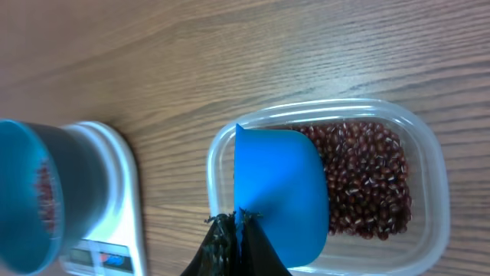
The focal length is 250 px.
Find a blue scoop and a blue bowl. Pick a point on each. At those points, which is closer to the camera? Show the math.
Blue scoop: at (288, 200), depth ~ 10.6 cm
Blue bowl: at (34, 254), depth ~ 29.0 cm
Comparison: 10.6 < 29.0
Closer to the camera: blue scoop
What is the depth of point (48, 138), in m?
0.248
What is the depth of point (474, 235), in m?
0.193
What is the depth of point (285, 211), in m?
0.105
